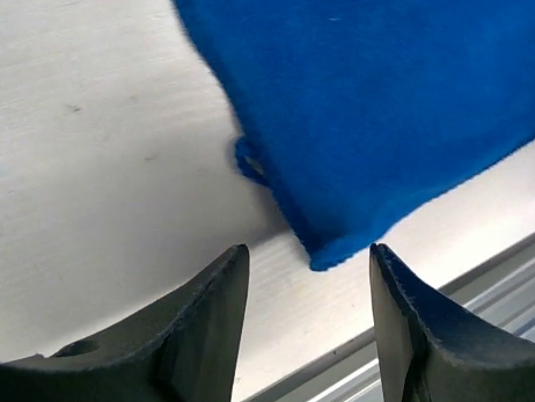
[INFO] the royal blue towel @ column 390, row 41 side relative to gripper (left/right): right
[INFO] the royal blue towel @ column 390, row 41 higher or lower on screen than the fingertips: higher
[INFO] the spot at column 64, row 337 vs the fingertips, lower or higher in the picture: lower
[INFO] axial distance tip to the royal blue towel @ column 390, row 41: 5 centimetres
